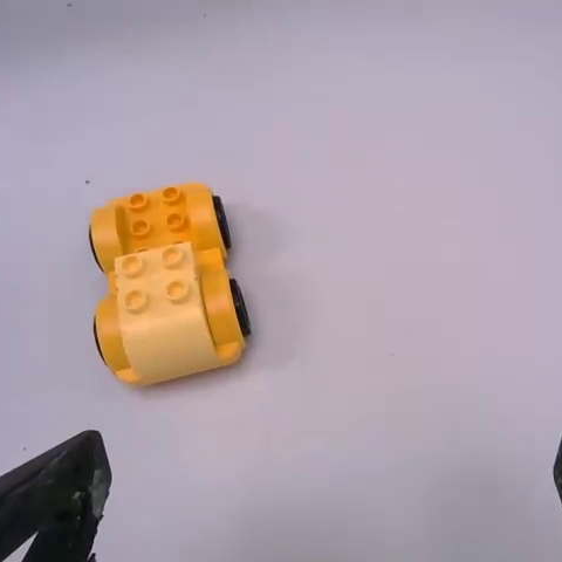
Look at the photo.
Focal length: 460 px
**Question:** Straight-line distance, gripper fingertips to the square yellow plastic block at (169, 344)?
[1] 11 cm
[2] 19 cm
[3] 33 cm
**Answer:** [1]

